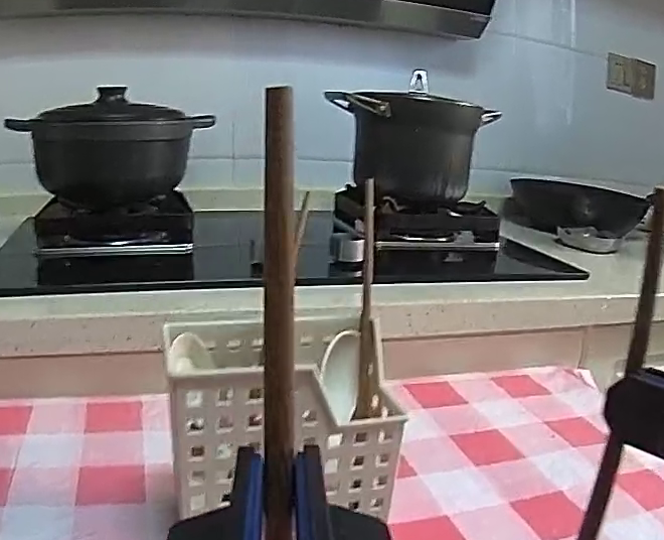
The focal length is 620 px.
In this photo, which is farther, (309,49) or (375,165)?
(309,49)

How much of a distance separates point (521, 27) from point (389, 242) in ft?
2.383

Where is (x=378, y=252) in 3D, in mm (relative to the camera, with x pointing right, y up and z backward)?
(65, 25, -866)

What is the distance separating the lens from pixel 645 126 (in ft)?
4.751

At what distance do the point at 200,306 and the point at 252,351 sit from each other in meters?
0.197

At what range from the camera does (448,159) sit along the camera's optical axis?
89.8cm

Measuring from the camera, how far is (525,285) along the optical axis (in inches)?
30.22

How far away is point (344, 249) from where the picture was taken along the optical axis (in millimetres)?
752

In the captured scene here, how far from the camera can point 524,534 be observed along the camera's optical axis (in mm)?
424

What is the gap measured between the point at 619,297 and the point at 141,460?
0.615 meters

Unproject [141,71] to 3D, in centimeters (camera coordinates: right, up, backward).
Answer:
(-34.3, 37.0, -106.7)

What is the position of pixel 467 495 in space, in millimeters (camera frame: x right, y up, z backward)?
(113, -181, -477)

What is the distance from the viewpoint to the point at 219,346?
0.412 metres

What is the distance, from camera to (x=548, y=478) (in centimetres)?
50.4

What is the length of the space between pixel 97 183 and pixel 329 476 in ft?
1.766

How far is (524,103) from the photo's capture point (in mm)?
1329

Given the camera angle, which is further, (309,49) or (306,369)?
(309,49)

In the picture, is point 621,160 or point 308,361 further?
point 621,160

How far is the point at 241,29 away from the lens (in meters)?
1.104

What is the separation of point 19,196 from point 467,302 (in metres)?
0.830

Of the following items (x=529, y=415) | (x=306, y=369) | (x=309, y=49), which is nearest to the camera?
(x=306, y=369)

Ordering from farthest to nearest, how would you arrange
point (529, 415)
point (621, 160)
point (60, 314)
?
1. point (621, 160)
2. point (529, 415)
3. point (60, 314)

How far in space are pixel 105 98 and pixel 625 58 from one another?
1.239 metres
